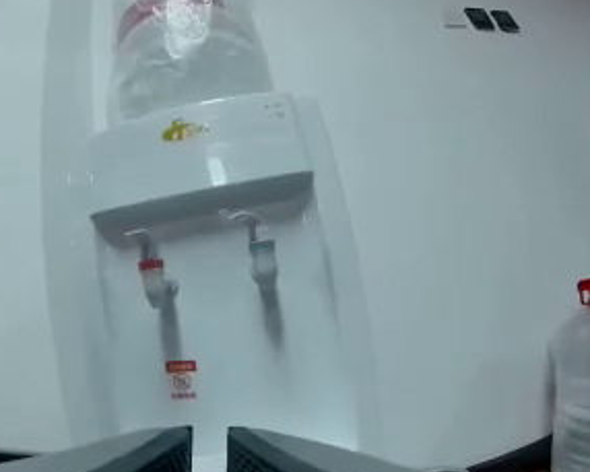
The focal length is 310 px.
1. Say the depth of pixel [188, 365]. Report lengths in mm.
289 mm or so.
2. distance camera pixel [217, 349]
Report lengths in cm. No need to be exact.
30 cm from the camera.
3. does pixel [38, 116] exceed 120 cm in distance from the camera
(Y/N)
N
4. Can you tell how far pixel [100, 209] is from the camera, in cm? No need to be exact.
Pixel [100, 209] sits about 28 cm away.
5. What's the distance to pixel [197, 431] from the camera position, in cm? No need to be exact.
It's 27 cm away.
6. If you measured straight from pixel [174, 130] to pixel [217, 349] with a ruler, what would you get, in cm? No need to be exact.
I get 24 cm.
